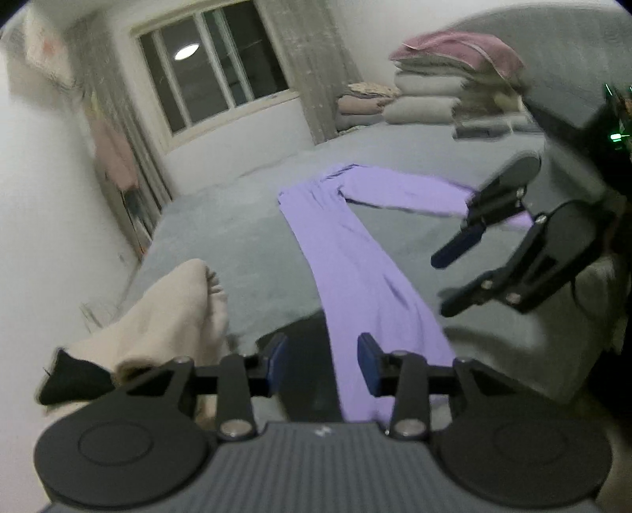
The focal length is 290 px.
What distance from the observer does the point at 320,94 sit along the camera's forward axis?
252.0 centimetres

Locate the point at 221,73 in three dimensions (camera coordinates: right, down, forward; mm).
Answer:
(-1027, -1962, 2334)

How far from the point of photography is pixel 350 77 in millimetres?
2596

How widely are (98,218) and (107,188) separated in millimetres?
456

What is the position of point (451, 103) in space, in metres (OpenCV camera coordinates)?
(0.610, -0.799, 1.153)

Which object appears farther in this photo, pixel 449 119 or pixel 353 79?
pixel 353 79

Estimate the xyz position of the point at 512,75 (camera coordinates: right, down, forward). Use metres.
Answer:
(0.961, -0.990, 1.014)

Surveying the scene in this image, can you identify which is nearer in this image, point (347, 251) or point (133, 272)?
point (347, 251)

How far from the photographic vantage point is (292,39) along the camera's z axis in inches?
86.12

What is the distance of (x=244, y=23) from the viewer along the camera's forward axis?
2182 millimetres

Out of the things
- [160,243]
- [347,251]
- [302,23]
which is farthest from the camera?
[302,23]

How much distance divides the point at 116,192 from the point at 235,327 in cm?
260.8

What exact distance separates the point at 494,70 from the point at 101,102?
2915 mm

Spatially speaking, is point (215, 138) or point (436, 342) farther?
point (215, 138)

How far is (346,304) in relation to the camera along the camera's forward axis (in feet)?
1.036

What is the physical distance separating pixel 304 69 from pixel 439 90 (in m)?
1.703

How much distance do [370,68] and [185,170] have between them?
2083mm

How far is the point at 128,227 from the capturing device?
88.93 inches

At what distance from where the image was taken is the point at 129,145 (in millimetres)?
1974

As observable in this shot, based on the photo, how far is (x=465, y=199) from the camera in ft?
1.481

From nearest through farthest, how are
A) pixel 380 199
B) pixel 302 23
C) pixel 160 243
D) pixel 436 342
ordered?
pixel 436 342 → pixel 380 199 → pixel 160 243 → pixel 302 23

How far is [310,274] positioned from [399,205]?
223 mm

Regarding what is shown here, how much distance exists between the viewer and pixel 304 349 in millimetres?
277
